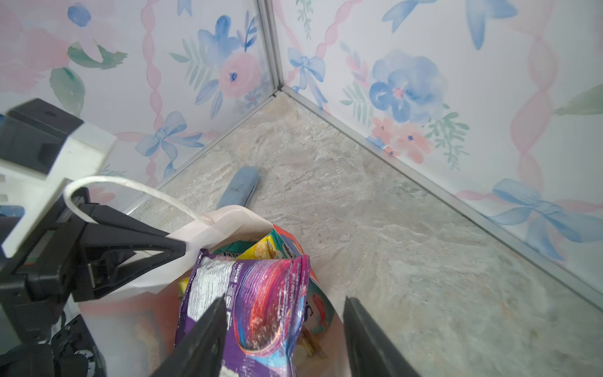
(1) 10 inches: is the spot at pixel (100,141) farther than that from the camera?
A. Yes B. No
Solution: B.
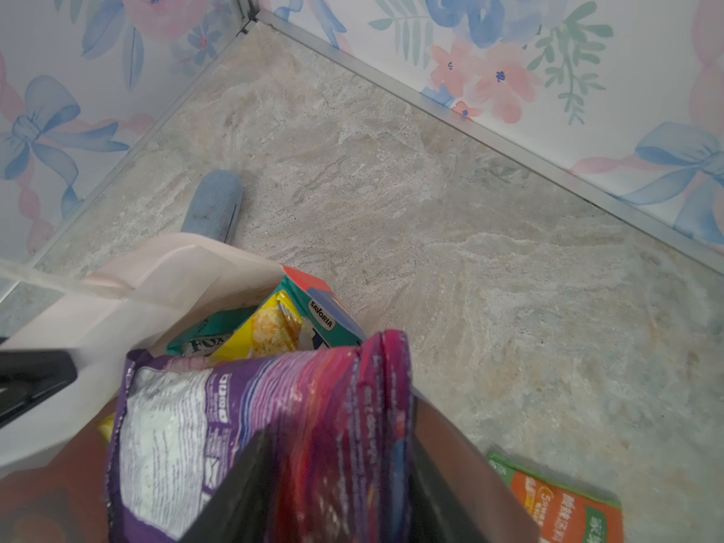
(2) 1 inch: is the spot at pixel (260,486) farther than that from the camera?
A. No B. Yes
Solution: B.
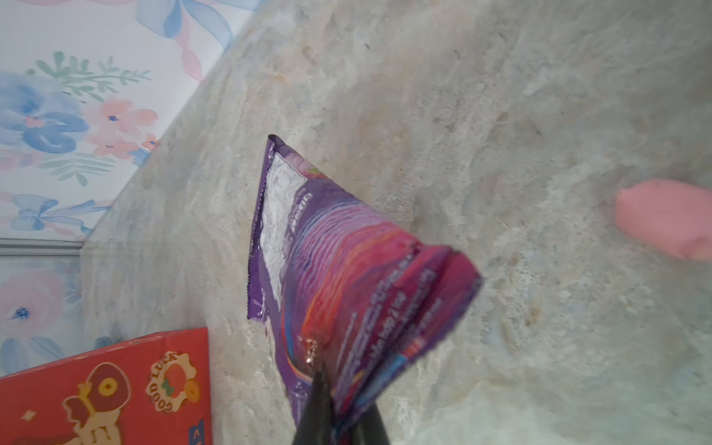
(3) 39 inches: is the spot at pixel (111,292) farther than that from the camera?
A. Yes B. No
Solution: B.
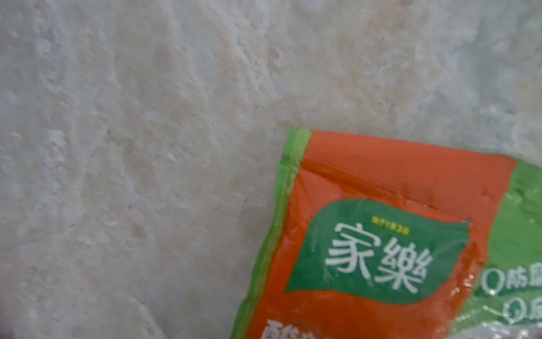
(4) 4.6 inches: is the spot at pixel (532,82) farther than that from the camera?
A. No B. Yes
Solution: A.
